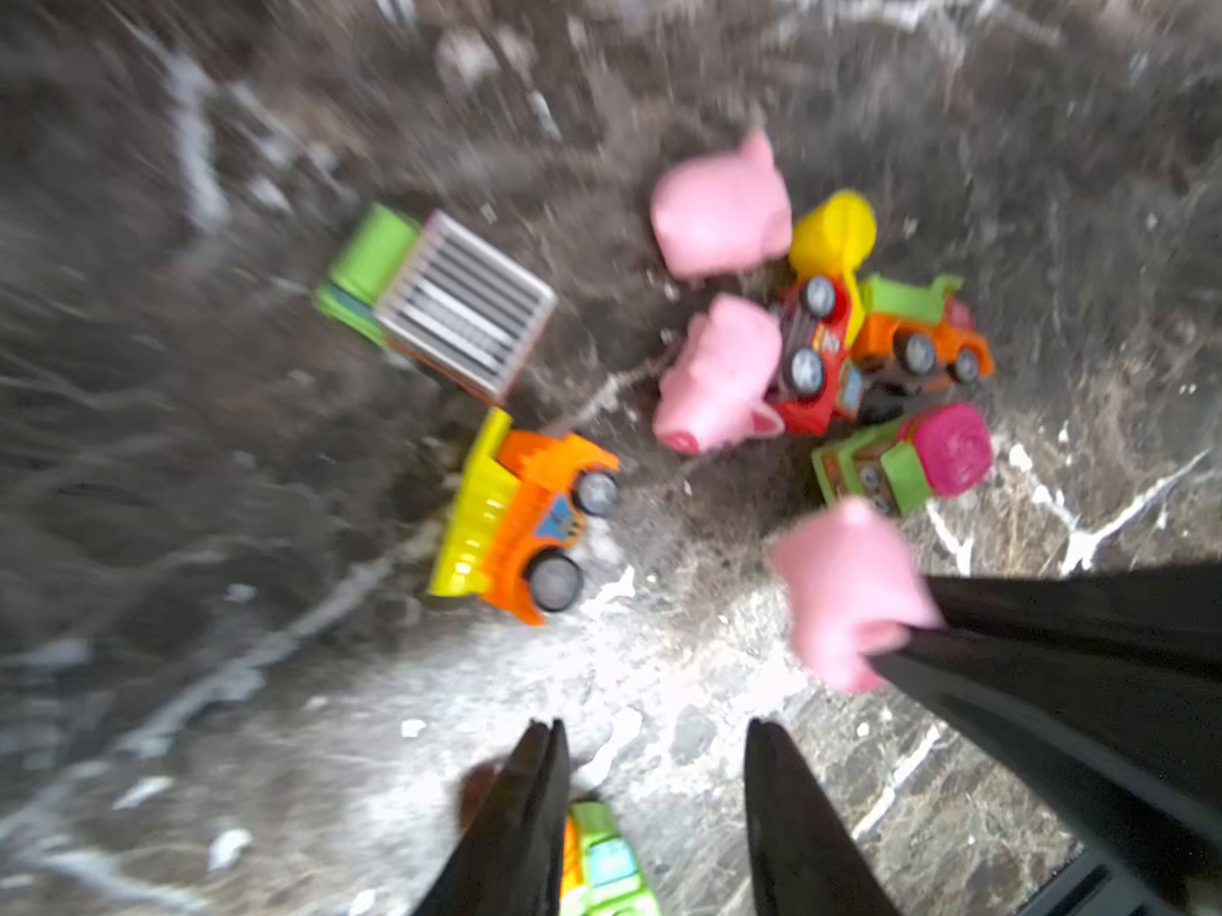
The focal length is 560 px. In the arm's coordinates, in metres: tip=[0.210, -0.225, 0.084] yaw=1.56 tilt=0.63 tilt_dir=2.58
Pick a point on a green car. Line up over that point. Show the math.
Green car: pixel (608, 871)
Going straight down, the gripper lands at: (566, 627)
Gap right in the image ≈ 0.006 m
Gap up in the image ≈ -0.052 m
Image right, in the arm's axes = (cos(yaw), sin(yaw)) = (cos(1.56), sin(1.56)) = (0.011, 1.000)
Image up, in the arm's axes = (-sin(yaw), cos(yaw)) = (-1.000, 0.011)
Move = gap right × image right + gap up × image up = 0.006 × (0.011, 1.000) + (-0.052) × (-1.000, 0.011) = (0.052, 0.005) m
New position = tip + move = (0.210, -0.225) + (0.052, 0.005) = (0.262, -0.220) m
Length of the move = √(0.052² + 0.005²) = 0.052 m
Lined up before the move (within 0.02 m)? 0.052 ≥ 0.02, so no
